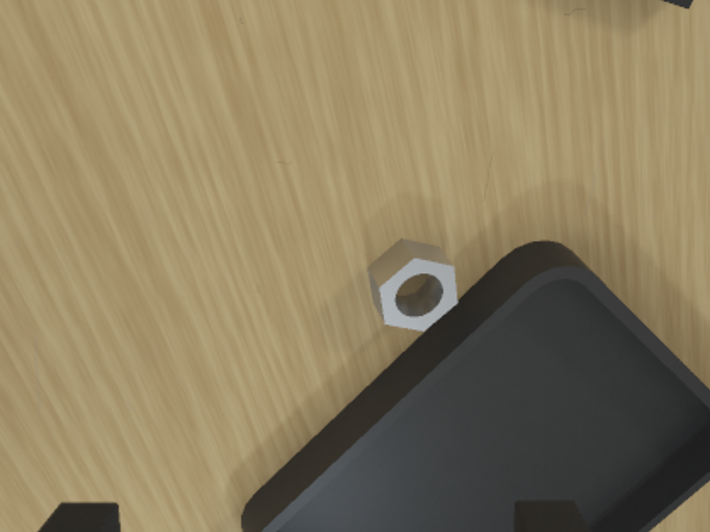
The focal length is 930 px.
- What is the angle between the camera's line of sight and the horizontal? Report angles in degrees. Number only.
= 55
